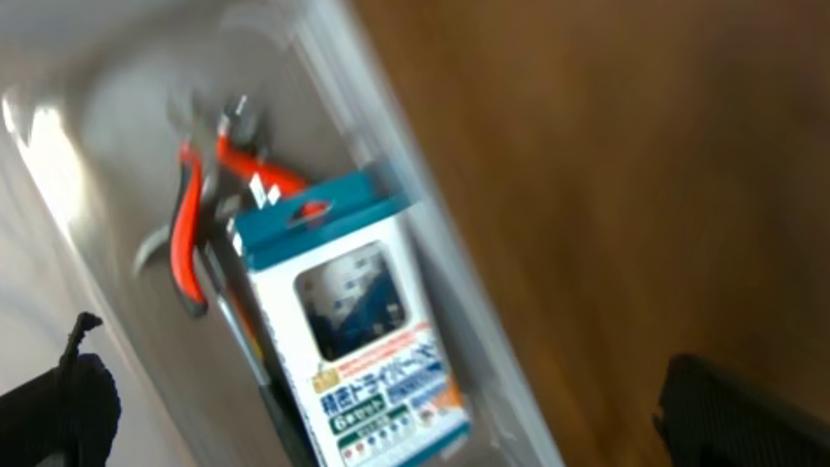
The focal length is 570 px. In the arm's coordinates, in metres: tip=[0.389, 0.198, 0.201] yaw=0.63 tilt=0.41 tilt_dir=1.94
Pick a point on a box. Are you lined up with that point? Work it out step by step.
Box: pixel (324, 247)
Going straight down, the gripper lands at: (343, 254)
Gap right in the picture ≈ -0.009 m
Gap up in the picture ≈ 0.004 m
Picture right, in the arm's axes = (cos(yaw), sin(yaw)) = (cos(0.63), sin(0.63)) = (0.808, 0.589)
Picture up, in the arm's axes = (-sin(yaw), cos(yaw)) = (-0.589, 0.808)
Move = gap right × picture right + gap up × picture up = -0.009 × (0.808, 0.589) + 0.004 × (-0.589, 0.808) = (-0.010, -0.002) m
Goal = tip + move = (0.389, 0.198) + (-0.010, -0.002) = (0.379, 0.196) m
Length of the move = √((-0.010)² + (-0.002)²) = 0.010 m
Lined up (within 0.02 m)? 0.010 < 0.02, so yes
